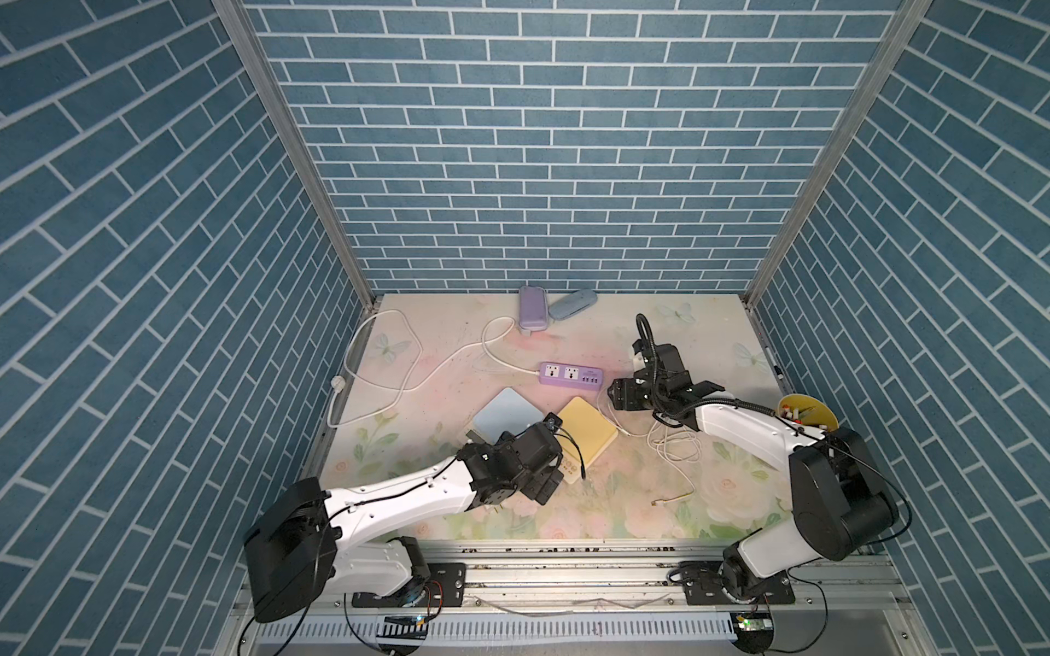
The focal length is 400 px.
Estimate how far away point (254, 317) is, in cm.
78.5
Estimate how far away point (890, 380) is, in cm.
77.6
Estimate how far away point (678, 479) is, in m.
0.887
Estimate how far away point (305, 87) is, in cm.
81.6
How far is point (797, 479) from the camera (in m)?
0.468
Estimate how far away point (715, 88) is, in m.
0.820
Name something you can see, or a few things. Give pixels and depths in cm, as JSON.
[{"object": "beige short cable", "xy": [688, 494], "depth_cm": 86.0}]
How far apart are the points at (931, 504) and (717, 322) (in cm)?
62.3
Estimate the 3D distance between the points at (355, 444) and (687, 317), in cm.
95.6
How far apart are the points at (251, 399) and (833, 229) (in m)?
1.296
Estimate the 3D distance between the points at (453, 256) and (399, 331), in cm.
26.6
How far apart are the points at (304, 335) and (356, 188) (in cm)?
37.9
